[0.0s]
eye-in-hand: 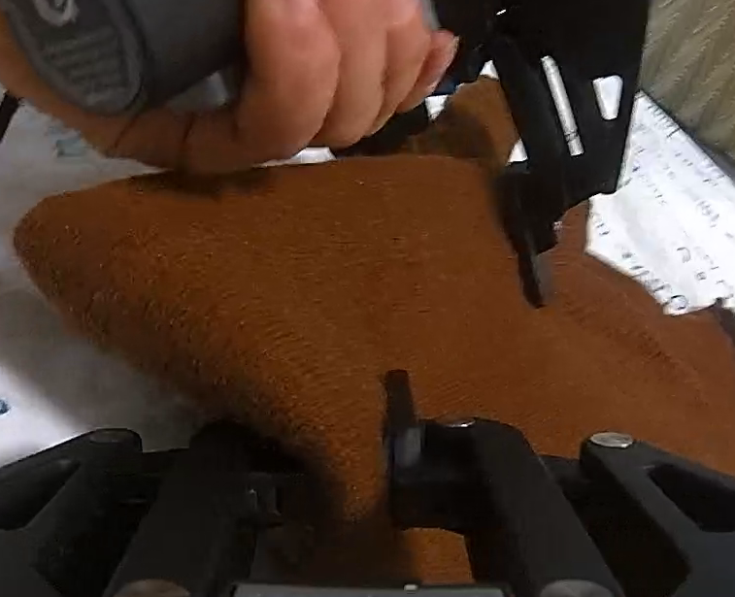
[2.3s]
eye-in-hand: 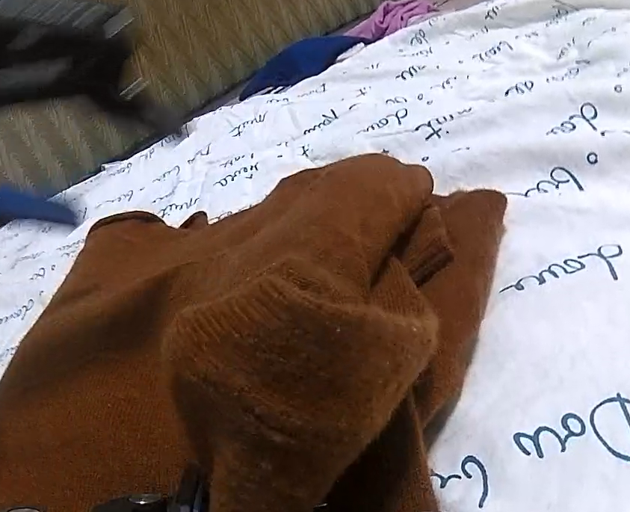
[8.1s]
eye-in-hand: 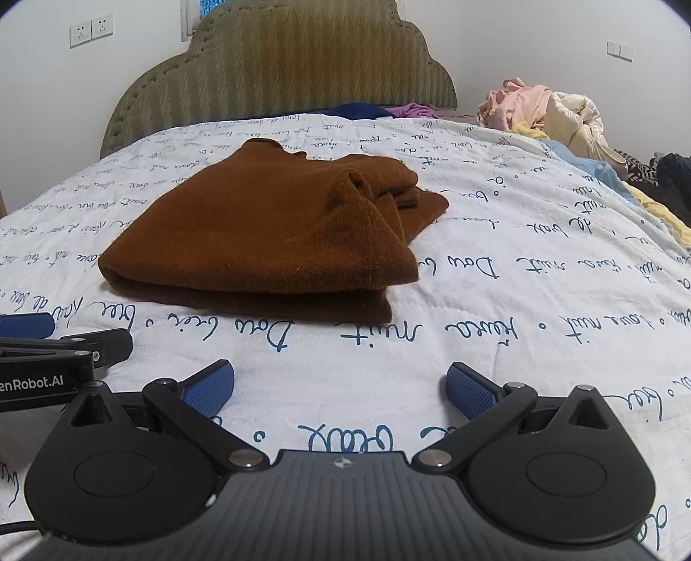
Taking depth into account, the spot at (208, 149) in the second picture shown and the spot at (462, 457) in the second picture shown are 477 mm apart.
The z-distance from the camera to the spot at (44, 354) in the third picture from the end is 148 mm.
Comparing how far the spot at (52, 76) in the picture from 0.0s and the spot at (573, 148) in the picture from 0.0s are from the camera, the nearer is the spot at (52, 76) in the picture from 0.0s.
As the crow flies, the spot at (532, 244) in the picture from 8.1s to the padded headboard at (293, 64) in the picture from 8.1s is 1357 mm.
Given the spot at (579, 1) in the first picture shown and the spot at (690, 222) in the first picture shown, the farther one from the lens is the spot at (690, 222) in the first picture shown.
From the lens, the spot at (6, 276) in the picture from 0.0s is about 156 mm away.
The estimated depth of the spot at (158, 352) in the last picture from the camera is 155 mm.
